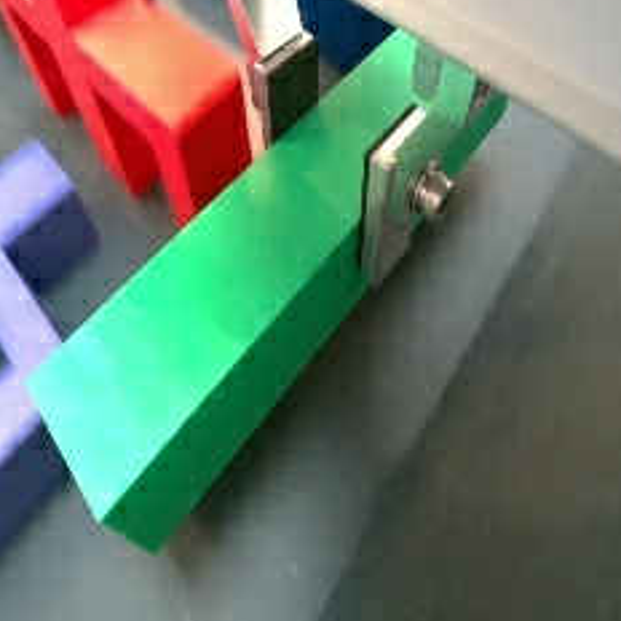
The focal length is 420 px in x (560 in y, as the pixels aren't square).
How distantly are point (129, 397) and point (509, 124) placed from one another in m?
0.22

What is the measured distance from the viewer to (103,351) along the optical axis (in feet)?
0.39

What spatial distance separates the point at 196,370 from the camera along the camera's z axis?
0.379 feet

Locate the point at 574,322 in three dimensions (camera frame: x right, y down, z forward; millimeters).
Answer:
(86, 3, 136)

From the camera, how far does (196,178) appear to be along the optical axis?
15.0 centimetres

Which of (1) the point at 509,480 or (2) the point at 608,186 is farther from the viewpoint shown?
(2) the point at 608,186

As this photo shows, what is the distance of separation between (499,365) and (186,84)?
0.13m

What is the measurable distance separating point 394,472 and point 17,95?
0.884 ft

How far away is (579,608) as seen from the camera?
8.6 cm

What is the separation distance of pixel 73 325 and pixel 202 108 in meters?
0.10

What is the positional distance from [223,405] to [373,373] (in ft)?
0.23

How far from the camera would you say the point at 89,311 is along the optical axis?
7.30 inches

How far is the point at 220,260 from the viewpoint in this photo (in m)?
0.13

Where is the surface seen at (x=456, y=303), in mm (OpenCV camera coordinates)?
(64, -2, 182)

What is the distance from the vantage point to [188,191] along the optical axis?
0.497 ft

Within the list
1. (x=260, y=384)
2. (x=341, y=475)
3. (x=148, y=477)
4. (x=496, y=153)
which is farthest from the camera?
(x=496, y=153)

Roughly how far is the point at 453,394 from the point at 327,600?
0.07 metres

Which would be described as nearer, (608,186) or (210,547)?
(210,547)

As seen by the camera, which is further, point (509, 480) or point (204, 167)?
point (204, 167)

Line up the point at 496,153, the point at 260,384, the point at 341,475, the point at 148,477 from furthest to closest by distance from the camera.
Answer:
1. the point at 496,153
2. the point at 341,475
3. the point at 260,384
4. the point at 148,477

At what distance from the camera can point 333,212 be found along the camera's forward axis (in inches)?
5.34

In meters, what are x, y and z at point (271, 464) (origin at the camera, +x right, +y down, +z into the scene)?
(-0.014, 0.043, 0.156)

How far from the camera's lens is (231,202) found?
0.14 m
